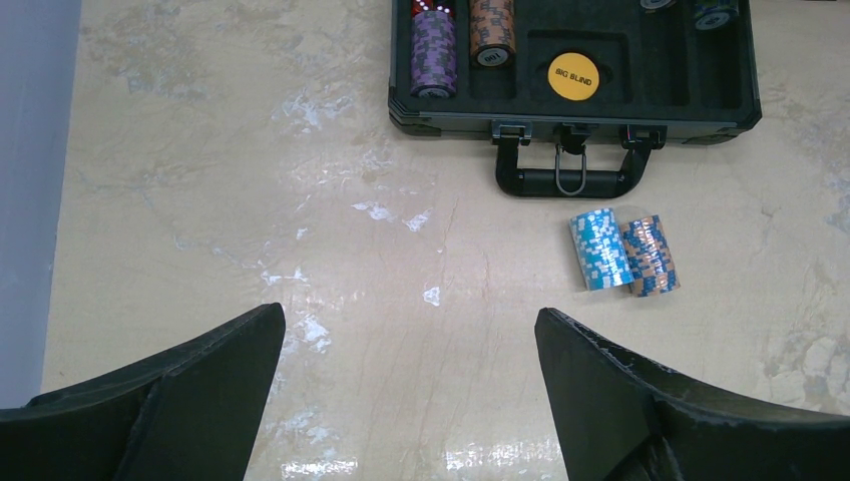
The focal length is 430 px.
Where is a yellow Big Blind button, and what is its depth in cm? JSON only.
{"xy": [573, 72], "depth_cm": 39.7}
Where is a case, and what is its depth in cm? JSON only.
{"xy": [677, 94], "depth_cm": 39.6}
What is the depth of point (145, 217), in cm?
39.2
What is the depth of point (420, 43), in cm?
36.2
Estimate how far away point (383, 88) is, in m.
0.422
